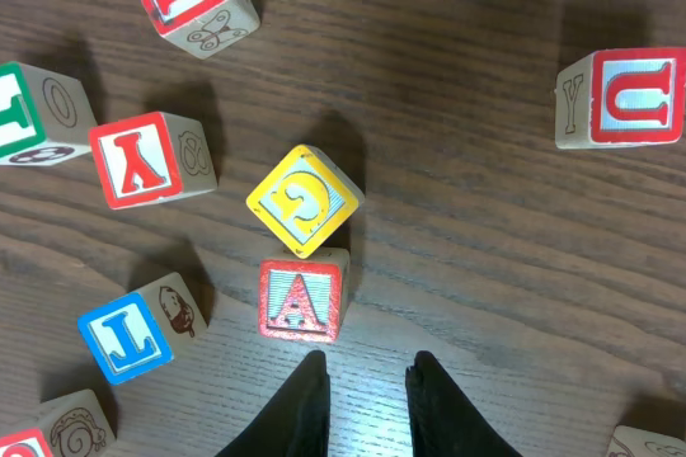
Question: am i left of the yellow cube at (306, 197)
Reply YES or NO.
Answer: NO.

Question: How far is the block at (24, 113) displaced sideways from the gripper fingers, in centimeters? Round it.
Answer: For the block at (24, 113): 12 cm to the left.

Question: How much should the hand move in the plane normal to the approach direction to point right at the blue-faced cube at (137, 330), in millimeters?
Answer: The sideways and vertical offset from the gripper's axis to the blue-faced cube at (137, 330) is 86 mm to the left and 32 mm down.

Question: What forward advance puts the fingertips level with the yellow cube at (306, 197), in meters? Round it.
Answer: Roughly 0.06 m.

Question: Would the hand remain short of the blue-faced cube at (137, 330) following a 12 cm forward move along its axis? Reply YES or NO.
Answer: NO.

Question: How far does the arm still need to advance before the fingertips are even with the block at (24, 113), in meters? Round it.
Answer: Looks like 0.08 m.

